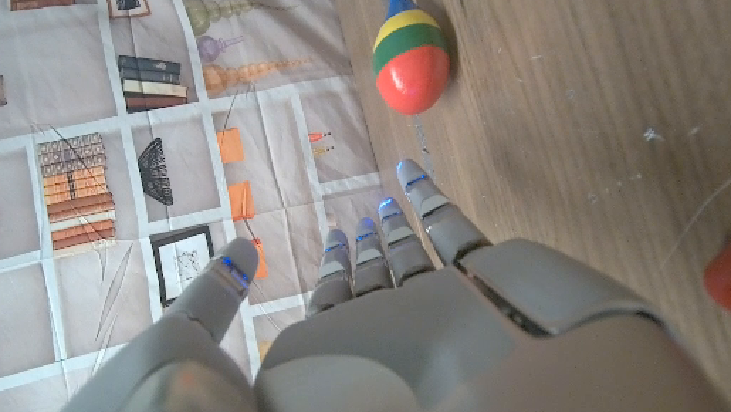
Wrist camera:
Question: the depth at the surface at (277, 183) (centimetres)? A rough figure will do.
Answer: approximately 56cm

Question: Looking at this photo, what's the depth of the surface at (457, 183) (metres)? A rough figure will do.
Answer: approximately 0.28m

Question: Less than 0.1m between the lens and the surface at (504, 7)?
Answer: no

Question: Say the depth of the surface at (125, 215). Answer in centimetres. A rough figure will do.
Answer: approximately 52cm

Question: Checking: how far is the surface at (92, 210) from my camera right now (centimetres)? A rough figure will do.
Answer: approximately 52cm

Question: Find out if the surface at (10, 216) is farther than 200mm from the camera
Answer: yes

